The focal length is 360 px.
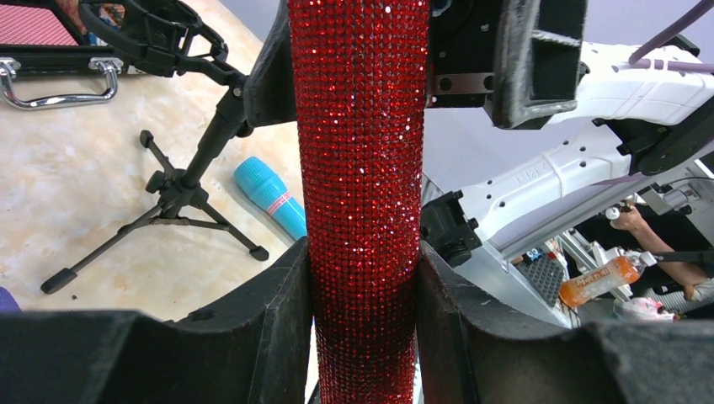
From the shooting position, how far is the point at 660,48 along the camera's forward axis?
13.61 inches

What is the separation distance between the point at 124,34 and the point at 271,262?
270 millimetres

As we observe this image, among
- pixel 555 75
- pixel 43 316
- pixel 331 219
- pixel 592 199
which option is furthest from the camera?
pixel 592 199

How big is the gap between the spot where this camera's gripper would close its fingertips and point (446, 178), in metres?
0.711

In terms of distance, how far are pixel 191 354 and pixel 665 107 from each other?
0.448 m

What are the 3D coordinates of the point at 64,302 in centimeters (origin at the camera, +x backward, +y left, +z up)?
(-28.3, 23.5, -7.9)

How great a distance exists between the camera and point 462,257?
1.587 ft

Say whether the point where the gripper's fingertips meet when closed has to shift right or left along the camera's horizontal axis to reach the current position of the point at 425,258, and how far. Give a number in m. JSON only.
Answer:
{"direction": "right", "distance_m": 0.020}

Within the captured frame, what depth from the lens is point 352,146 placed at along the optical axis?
9.7 centimetres

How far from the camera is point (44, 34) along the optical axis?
0.379 m

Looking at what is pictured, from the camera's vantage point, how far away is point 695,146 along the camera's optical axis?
38.6 centimetres

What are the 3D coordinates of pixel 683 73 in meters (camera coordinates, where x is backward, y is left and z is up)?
(-0.329, -0.293, 0.117)

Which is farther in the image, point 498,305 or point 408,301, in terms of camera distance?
point 408,301

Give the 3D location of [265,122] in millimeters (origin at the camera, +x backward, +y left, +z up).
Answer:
(-123, 33, 27)

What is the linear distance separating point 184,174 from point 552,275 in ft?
2.932

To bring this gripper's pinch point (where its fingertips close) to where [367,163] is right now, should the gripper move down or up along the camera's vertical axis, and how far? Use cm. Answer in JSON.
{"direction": "up", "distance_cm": 3.0}

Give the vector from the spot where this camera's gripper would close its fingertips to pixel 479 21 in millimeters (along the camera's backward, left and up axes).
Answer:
(-15, -53, 101)

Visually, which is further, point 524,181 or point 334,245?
point 524,181

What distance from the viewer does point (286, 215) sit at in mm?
451

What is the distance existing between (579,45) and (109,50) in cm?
46.6

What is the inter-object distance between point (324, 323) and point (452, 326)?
0.060 m

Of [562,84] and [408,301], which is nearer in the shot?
[408,301]

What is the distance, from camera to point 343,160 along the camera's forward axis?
99 mm

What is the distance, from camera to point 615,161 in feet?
1.340

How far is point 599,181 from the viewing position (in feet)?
1.434

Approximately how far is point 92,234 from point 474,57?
1.135ft

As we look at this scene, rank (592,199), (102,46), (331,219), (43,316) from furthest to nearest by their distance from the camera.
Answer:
(592,199) → (102,46) → (331,219) → (43,316)
